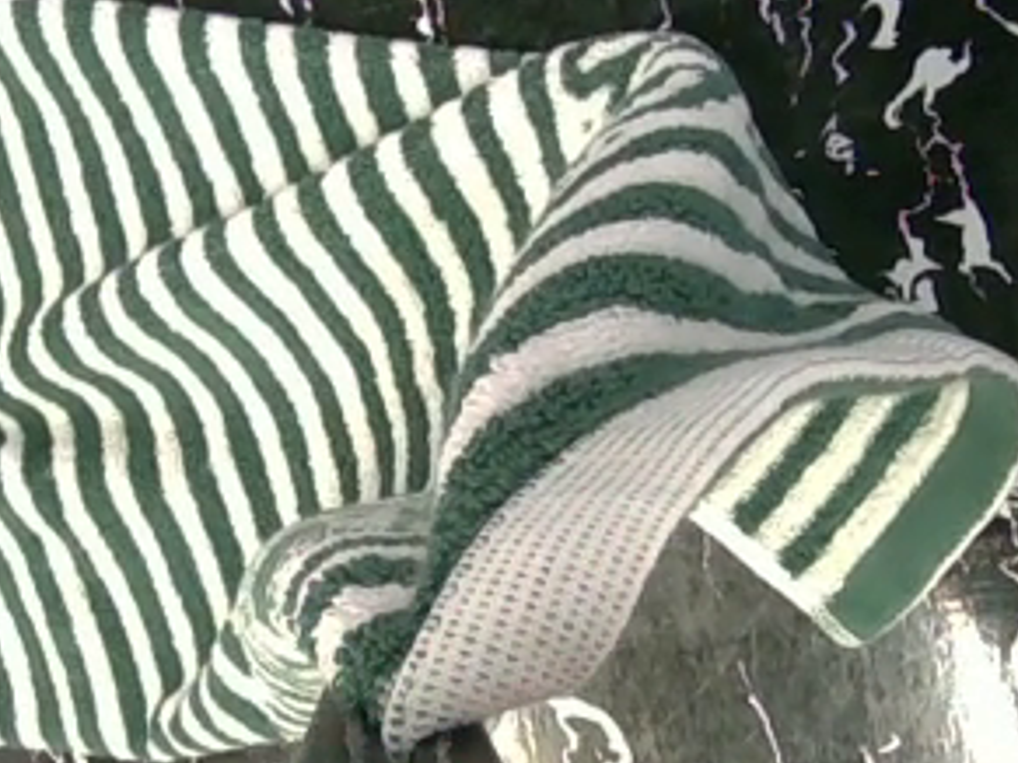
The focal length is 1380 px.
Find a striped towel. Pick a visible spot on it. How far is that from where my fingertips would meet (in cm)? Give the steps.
Where the fingertips would meet: at (403, 715), depth ≈ 14.9 cm
Striped towel: at (99, 379), depth ≈ 40.3 cm
Forward = object depth - fingertip depth = 40.3 - 14.9 = 25.4 cm
Right of the fingertips ≈ -9.2 cm
Down from the fingertips ≈ -6.5 cm
Distance = √(forward² + right² + down²) = √(25.4² + (-9.2)² + (-6.5)²) = 27.8 cm
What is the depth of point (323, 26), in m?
0.366
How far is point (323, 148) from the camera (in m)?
0.367
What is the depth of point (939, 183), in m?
0.323
